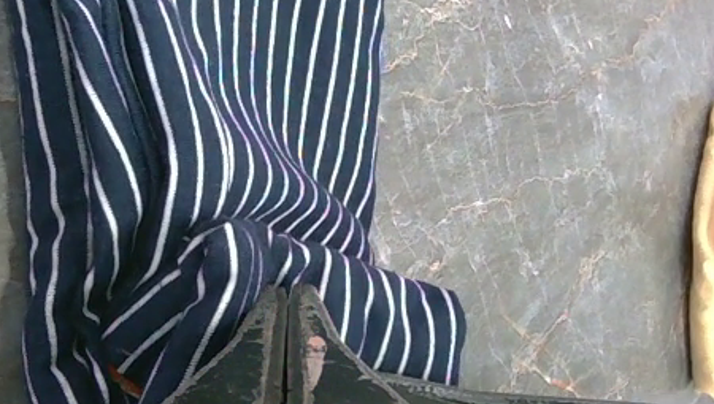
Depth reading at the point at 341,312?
The point at 341,312 sits about 15.6 centimetres away.
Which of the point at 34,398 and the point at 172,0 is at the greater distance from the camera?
The point at 172,0 is the more distant one.
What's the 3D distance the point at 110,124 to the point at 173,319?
Approximately 4.1 centimetres.
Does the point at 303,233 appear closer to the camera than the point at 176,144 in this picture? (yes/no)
No
